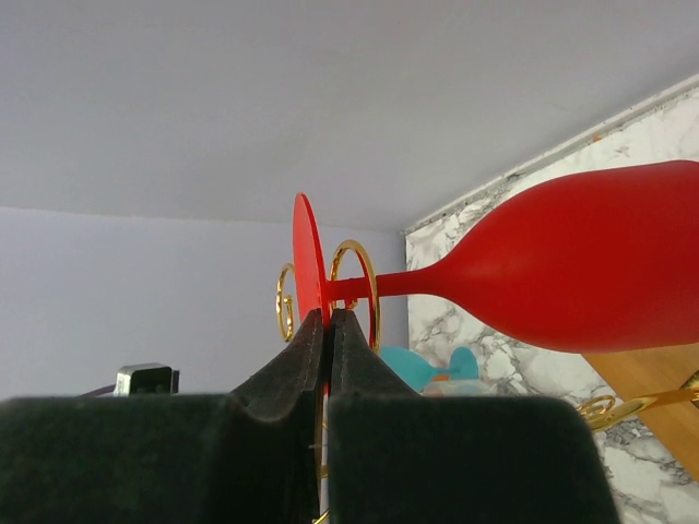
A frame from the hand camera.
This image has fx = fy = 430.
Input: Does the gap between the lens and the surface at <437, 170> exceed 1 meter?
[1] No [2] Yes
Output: [1] No
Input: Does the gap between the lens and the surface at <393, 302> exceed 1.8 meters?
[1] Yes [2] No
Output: [2] No
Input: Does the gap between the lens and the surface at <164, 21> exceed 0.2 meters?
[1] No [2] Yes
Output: [2] Yes
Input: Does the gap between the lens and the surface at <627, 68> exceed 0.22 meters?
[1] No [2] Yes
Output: [2] Yes
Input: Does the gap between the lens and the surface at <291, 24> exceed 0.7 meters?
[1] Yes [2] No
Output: [2] No
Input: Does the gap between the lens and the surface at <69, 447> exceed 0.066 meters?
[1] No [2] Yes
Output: [1] No
